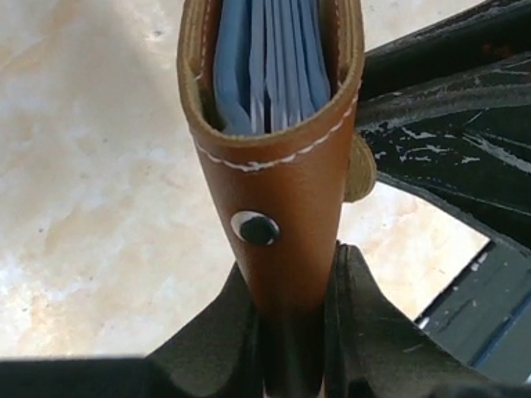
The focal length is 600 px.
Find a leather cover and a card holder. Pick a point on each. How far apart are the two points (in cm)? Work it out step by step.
Leather cover: at (274, 174), depth ≈ 7.6 cm
Card holder: at (266, 109), depth ≈ 8.5 cm
Offset across the image ≈ 0.9 cm
Depth offset = 8.5 - 7.6 = 0.9 cm
Total distance = √(offset across the image² + depth offset²) = √(0.9² + 0.9²) = 1.3 cm
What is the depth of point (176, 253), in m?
0.276
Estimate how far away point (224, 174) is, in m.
0.077
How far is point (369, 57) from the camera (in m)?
0.147
